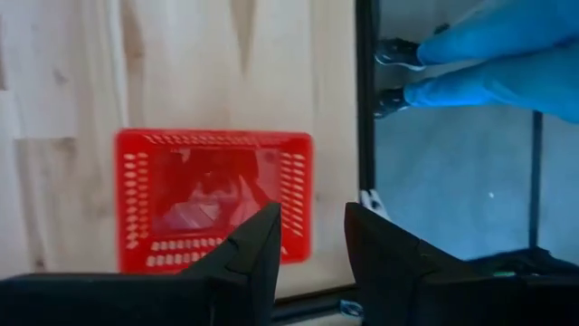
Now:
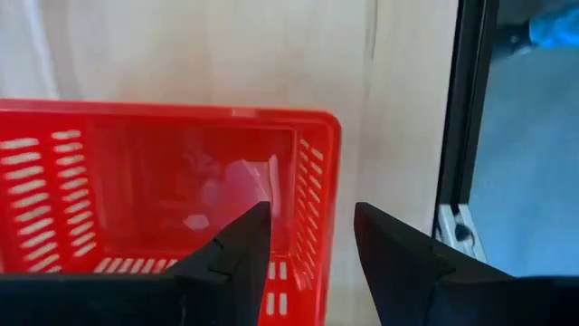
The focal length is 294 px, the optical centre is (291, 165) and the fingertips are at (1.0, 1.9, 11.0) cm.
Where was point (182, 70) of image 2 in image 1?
[213, 111]
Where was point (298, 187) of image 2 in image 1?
[282, 188]
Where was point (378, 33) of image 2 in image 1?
[319, 88]
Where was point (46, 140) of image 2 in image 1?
[137, 157]
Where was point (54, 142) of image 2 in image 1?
[139, 159]
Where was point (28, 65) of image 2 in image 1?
[113, 105]
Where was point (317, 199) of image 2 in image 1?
[302, 190]
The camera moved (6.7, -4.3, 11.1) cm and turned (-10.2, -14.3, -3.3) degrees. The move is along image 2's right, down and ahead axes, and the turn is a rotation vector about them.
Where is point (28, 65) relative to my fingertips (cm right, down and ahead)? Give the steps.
Match in image 1: (113, 105)
Lens distortion: small
Without the rotation = (113, 105) rotated by (10.2, 14.3, 3.3) degrees = (200, 50)
Parallax in x = 200 - 28 = 172 px
Pixels from centre = 200 - 291 = -91 px
Depth = (focal length × move right - pixels from centre × move ahead) / parallax = (294 × 6.7 - (-91) × 11.1) / 172 = (1969.8 - (-1010.1)) / 172 = 2979.9 / 172 = 17.3 cm
Right of the camera ≈ -15.7 cm
Down from the camera ≈ -6.0 cm
Offset = (right, down, depth) - fingertips = (-15.7, -6.0, 17.3) - (1.0, 1.9, 11.0) = (-16.7, -7.9, 6.3) cm
If I closed now, would that point be between the fingertips? no
